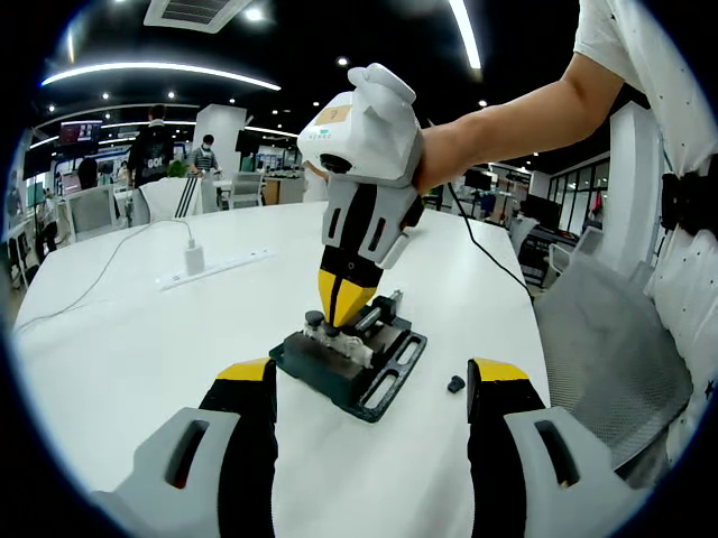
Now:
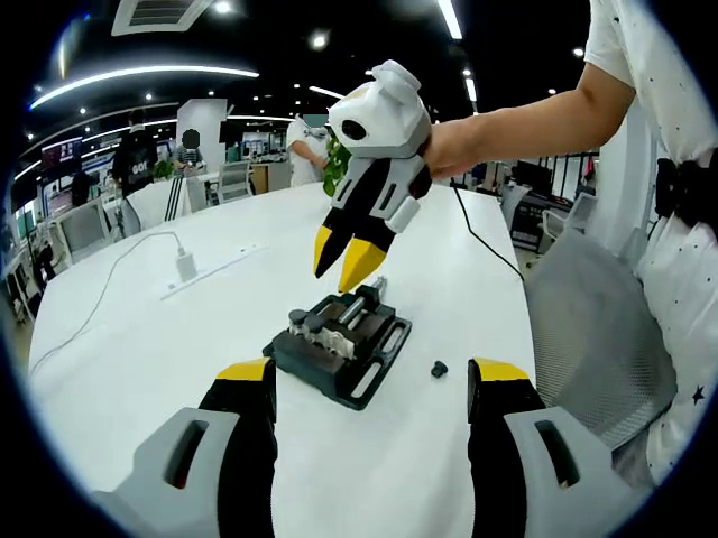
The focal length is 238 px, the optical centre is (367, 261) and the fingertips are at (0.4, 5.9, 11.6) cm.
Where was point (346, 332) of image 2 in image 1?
[363, 339]
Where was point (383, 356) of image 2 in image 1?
[398, 369]
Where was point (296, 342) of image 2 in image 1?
[309, 345]
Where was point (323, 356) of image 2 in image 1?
[338, 363]
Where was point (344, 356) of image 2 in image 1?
[361, 364]
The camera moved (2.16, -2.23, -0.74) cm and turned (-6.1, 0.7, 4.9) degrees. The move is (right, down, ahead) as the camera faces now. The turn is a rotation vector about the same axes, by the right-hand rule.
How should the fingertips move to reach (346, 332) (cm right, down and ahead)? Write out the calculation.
Same point in image 1: (363, 339)
Lens distortion: small
Without the rotation = (363, 339) rotated by (6.1, -0.7, -4.9) degrees = (366, 312)
Parallax in x = 366 - 346 = 20 px
Pixels from centre = 366 - 367 = -1 px
Depth = (focal length · move right - pixels from centre · move ahead) / parallax = (238 · 2.16 - (-1) · (-0.74)) / 20 = (514.08 - 0.74) / 20 = 513.34 / 20 = 25.7 cm
Right of the camera ≈ -2.4 cm
Down from the camera ≈ 7.9 cm
Offset = (right, down, depth) - fingertips = (-2.4, 7.9, 25.7) - (0.4, 5.9, 11.6) = (-2.8, 2.0, 14.1) cm
Between the fingers? no
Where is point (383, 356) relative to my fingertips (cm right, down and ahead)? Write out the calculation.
Same point in image 1: (398, 369)
Lens distortion: too large to triangulate
Depth by eye ≈ 26.0 cm
Right of the camera ≈ 1.8 cm
Down from the camera ≈ 11.1 cm
Offset = (right, down, depth) - fingertips = (1.8, 11.1, 26.0) - (0.4, 5.9, 11.6) = (1.4, 5.2, 14.4) cm
Between the fingers? no
